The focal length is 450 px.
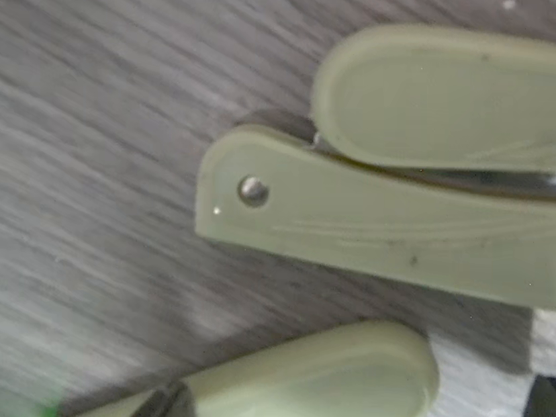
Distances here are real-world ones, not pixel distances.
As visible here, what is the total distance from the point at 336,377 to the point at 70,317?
0.191 feet

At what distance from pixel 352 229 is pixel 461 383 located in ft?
0.15

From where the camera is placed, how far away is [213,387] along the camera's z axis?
0.10 m

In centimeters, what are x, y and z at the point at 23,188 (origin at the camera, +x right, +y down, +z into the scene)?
(-4.8, -0.4, 9.7)

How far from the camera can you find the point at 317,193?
7.7cm

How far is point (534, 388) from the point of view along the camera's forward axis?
0.09 meters

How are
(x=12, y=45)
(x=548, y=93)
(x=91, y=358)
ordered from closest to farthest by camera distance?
1. (x=548, y=93)
2. (x=12, y=45)
3. (x=91, y=358)

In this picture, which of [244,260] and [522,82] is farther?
[244,260]

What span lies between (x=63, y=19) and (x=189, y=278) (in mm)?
50

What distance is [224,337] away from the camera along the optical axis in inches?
4.03

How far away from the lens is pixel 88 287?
0.341 ft

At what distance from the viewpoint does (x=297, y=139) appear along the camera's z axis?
79mm

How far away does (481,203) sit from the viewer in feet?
0.23

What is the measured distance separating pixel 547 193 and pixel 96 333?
9.6cm

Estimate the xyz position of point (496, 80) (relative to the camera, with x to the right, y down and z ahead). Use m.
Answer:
(0.033, -0.018, 0.063)

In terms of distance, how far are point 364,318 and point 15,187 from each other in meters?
0.07

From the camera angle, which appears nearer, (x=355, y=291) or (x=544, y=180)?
(x=544, y=180)

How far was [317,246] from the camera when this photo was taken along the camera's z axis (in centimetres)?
8.1

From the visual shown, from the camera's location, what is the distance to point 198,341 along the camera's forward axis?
10.4 cm

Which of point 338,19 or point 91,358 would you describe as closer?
point 338,19

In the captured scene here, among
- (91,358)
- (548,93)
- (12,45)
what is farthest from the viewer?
(91,358)

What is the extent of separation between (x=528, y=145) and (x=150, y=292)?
0.08m

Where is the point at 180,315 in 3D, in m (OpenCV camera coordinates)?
(-0.019, 0.020, 0.103)
